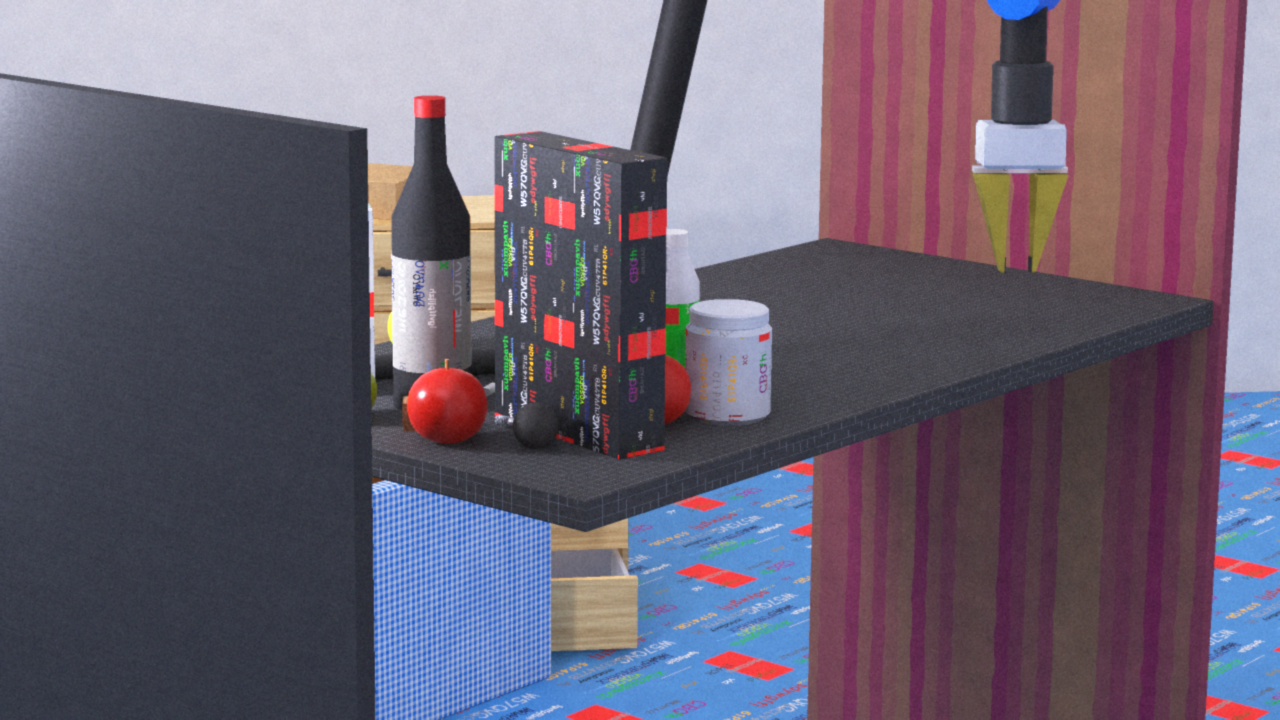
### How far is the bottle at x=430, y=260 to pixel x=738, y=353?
~31 cm

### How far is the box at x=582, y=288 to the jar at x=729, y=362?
~18 cm

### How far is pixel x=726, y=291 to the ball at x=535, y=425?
~74 cm

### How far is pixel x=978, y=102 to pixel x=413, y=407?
~109 cm

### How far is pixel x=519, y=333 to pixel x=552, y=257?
~10 cm

